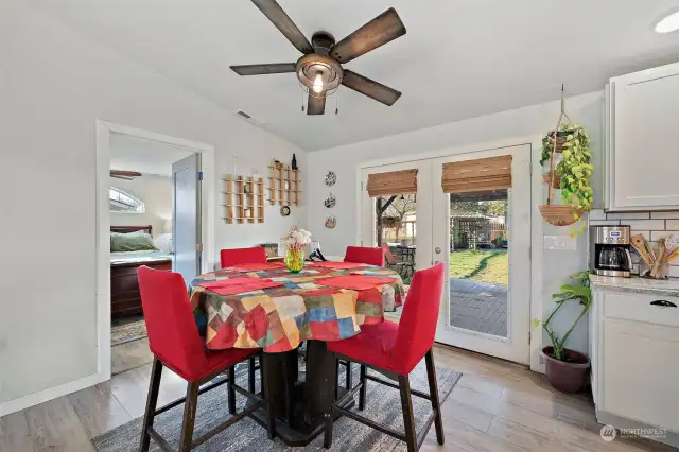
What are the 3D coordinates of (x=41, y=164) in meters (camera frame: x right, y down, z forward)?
(-2.21, -0.45, 2.29)

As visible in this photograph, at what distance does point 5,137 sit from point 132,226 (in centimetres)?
442

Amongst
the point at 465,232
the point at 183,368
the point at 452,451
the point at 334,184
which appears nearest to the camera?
the point at 183,368

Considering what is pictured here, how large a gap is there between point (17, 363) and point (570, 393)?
13.1 feet

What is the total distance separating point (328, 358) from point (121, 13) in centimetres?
281

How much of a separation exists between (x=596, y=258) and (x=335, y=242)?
2.64m

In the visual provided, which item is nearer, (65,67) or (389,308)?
(389,308)

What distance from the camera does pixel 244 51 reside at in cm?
244

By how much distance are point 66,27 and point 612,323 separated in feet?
14.3

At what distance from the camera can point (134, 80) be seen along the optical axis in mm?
2740

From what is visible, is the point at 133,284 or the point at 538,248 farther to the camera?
the point at 133,284

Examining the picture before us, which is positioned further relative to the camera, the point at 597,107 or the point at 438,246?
the point at 438,246

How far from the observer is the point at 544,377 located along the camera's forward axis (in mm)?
2533

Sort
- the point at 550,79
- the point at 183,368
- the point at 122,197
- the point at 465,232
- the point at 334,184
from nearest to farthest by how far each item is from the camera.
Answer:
the point at 183,368
the point at 550,79
the point at 465,232
the point at 334,184
the point at 122,197

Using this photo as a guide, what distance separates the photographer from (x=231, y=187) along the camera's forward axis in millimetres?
3494

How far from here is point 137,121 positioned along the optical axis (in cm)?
276

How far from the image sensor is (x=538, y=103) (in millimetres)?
2611

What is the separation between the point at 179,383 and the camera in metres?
2.47

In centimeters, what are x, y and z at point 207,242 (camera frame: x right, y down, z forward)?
(-142, 18, 331)

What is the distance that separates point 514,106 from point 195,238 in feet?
11.1

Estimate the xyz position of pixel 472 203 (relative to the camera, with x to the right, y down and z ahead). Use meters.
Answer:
(1.31, -0.22, 3.03)

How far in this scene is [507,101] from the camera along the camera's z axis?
264 cm

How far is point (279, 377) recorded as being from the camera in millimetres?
1905
